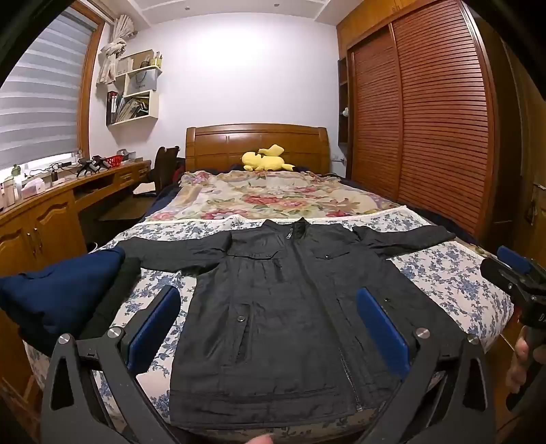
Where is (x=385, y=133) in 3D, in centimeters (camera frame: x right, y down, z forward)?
(80.9, -66.9, 117.1)

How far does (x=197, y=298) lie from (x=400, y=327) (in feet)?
1.274

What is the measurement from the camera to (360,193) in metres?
1.110

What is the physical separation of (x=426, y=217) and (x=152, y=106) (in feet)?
7.351

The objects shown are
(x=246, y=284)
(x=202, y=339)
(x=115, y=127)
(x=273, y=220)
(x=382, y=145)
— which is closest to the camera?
(x=202, y=339)

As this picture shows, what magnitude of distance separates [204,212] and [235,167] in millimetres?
903

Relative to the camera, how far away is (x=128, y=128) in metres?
1.639

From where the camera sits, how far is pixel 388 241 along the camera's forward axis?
60.7 centimetres

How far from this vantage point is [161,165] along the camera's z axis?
47.80 inches

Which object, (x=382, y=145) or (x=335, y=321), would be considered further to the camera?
(x=382, y=145)

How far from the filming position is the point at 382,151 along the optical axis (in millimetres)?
1248

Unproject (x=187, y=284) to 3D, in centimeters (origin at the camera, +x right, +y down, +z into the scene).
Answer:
(-18.3, 12.3, 45.4)

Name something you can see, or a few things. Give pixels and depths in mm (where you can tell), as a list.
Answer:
- desk (46, 195)
- black jacket (273, 307): 382 mm
- navy folded garment (58, 294)

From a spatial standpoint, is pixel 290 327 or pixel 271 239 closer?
pixel 290 327

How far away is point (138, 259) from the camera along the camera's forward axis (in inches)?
18.97

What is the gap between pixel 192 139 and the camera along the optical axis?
1767mm

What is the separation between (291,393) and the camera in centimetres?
21.4

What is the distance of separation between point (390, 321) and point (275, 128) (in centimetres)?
202.4
